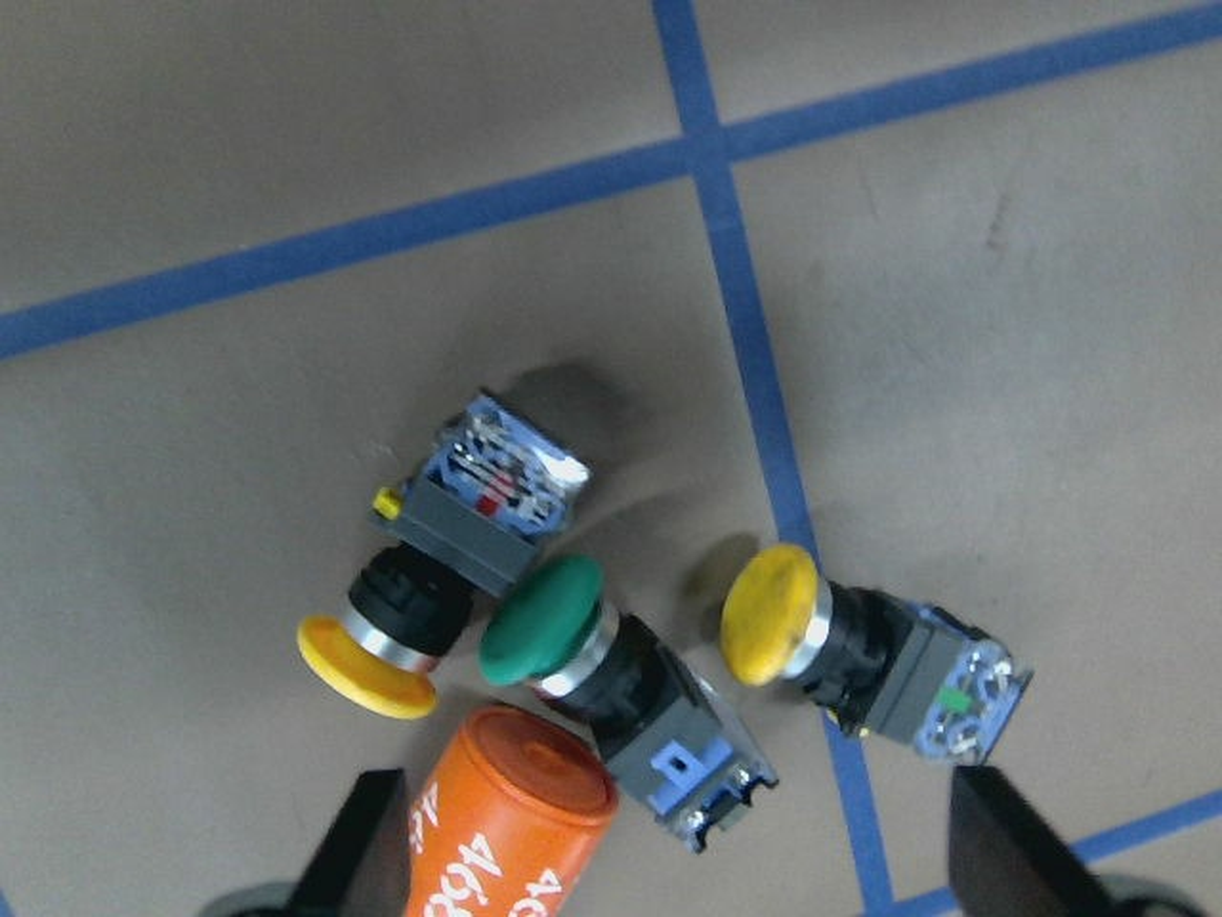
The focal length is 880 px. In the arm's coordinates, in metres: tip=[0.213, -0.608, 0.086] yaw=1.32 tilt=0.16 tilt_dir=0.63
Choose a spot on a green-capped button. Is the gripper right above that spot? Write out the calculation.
Green-capped button: pixel (545, 619)
Spot straight below the gripper: (638, 652)
Offset right in the image ≈ -0.023 m
Offset up in the image ≈ 0.012 m
Image right, in the arm's axes = (cos(yaw), sin(yaw)) = (cos(1.32), sin(1.32)) = (0.248, 0.969)
Image up, in the arm's axes = (-sin(yaw), cos(yaw)) = (-0.969, 0.248)
Move = offset right * image right + offset up * image up = -0.023 * (0.248, 0.969) + 0.012 * (-0.969, 0.248) = (-0.017, -0.019) m
New position = tip + move = (0.213, -0.608) + (-0.017, -0.019) = (0.196, -0.627) m
Length of the move = sqrt((-0.017)^2 + (-0.019)^2) = 0.025 m
Lined up (within 0.02 m)? 0.025 >= 0.02, so no
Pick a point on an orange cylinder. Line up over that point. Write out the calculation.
Orange cylinder: pixel (516, 807)
Spot straight below the gripper: (638, 652)
Offset right in the image ≈ -0.031 m
Offset up in the image ≈ -0.033 m
Image right, in the arm's axes = (cos(yaw), sin(yaw)) = (cos(1.32), sin(1.32)) = (0.248, 0.969)
Image up, in the arm's axes = (-sin(yaw), cos(yaw)) = (-0.969, 0.248)
Move = offset right * image right + offset up * image up = -0.031 * (0.248, 0.969) + (-0.033) * (-0.969, 0.248) = (0.024, -0.038) m
New position = tip + move = (0.213, -0.608) + (0.024, -0.038) = (0.237, -0.646) m
Length of the move = sqrt(0.024^2 + (-0.038)^2) = 0.045 m
Already lined up (within 0.02 m)? 0.045 >= 0.02, so no
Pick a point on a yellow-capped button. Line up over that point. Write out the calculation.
Yellow-capped button: pixel (774, 593)
Spot straight below the gripper: (638, 652)
Offset right in the image ≈ 0.036 m
Offset up in the image ≈ 0.010 m
Image right, in the arm's axes = (cos(yaw), sin(yaw)) = (cos(1.32), sin(1.32)) = (0.248, 0.969)
Image up, in the arm's axes = (-sin(yaw), cos(yaw)) = (-0.969, 0.248)
Move = offset right * image right + offset up * image up = 0.036 * (0.248, 0.969) + 0.010 * (-0.969, 0.248) = (-0.001, 0.037) m
New position = tip + move = (0.213, -0.608) + (-0.001, 0.037) = (0.212, -0.571) m
Length of the move = sqrt((-0.001)^2 + 0.037^2) = 0.037 m
Already lined up (within 0.02 m)? 0.037 >= 0.02, so no
